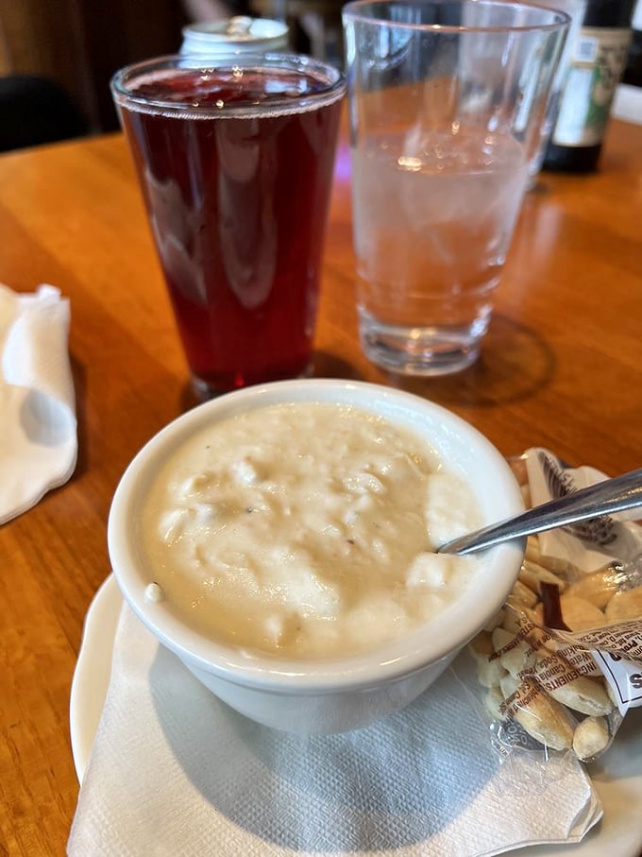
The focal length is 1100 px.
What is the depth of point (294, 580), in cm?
30.7
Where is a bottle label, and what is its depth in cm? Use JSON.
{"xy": [591, 85], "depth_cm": 60.5}
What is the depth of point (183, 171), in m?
0.391
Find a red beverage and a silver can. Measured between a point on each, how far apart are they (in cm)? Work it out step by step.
Red beverage: at (238, 206), depth ≈ 40.0 cm
Silver can: at (234, 37), depth ≈ 68.8 cm
Difference in the image plane ≈ 16.5 cm
Depth difference = 68.8 − 40.0 = 28.8 cm
Distance = √(difference in the image plane² + depth difference²) = √(16.5² + 28.8²) = 33.2 cm
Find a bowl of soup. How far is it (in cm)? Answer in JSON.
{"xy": [314, 546], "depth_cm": 31.5}
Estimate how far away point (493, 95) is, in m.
0.440
